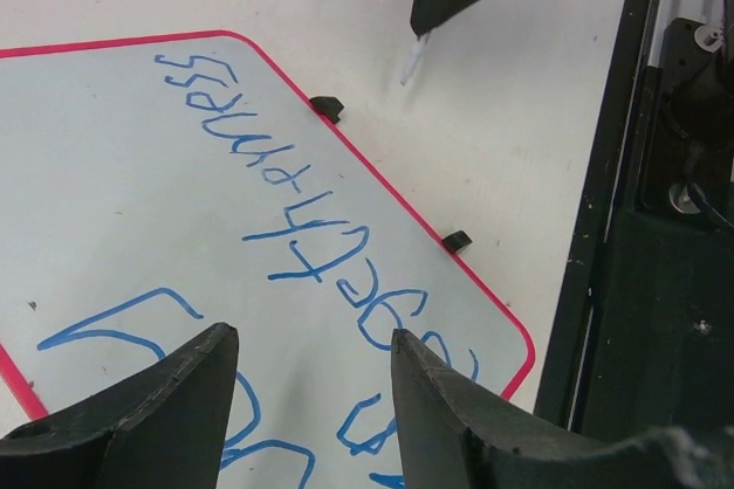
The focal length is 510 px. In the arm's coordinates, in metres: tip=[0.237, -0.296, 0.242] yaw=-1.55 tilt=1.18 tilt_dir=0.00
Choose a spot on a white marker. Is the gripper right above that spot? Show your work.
White marker: pixel (407, 75)
Where the gripper would land: (311, 379)
Gap right in the picture ≈ 0.080 m
Gap up in the picture ≈ 0.274 m
Picture right, in the arm's axes = (cos(yaw), sin(yaw)) = (cos(-1.55), sin(-1.55)) = (0.021, -1.000)
Picture up, in the arm's axes = (-sin(yaw), cos(yaw)) = (1.000, 0.021)
Move = gap right × picture right + gap up × picture up = 0.080 × (0.021, -1.000) + 0.274 × (1.000, 0.021) = (0.276, -0.074) m
Goal = tip + move = (0.237, -0.296) + (0.276, -0.074) = (0.513, -0.370) m
Length of the move = √(0.276² + (-0.074)²) = 0.286 m
Lined up (within 0.02 m)? 0.286 ≥ 0.02, so no
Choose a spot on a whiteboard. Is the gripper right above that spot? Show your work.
Whiteboard: pixel (131, 199)
Where the gripper would land: (311, 379)
Gap right in the picture ≈ -0.100 m
Gap up in the picture ≈ 0.095 m
Picture right, in the arm's axes = (cos(yaw), sin(yaw)) = (cos(-1.55), sin(-1.55)) = (0.021, -1.000)
Picture up, in the arm's axes = (-sin(yaw), cos(yaw)) = (1.000, 0.021)
Move = gap right × picture right + gap up × picture up = -0.100 × (0.021, -1.000) + 0.095 × (1.000, 0.021) = (0.093, 0.102) m
Goal = tip + move = (0.237, -0.296) + (0.093, 0.102) = (0.330, -0.194) m
Length of the move = √(0.093² + 0.102²) = 0.138 m
Lined up (within 0.02 m)? 0.138 ≥ 0.02, so no
